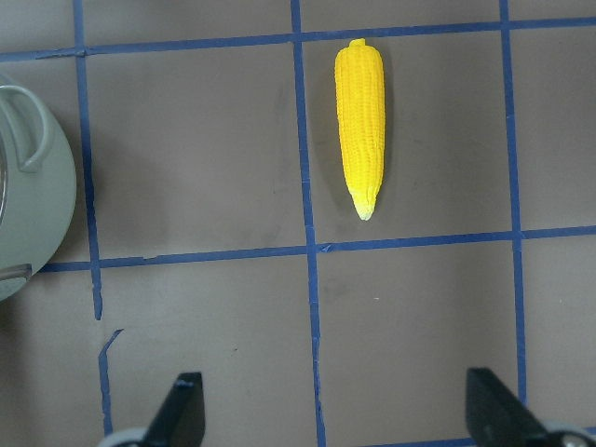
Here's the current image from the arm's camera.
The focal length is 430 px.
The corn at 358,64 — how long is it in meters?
Roughly 0.189 m at its longest.

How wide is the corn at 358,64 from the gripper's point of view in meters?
roughly 0.046 m

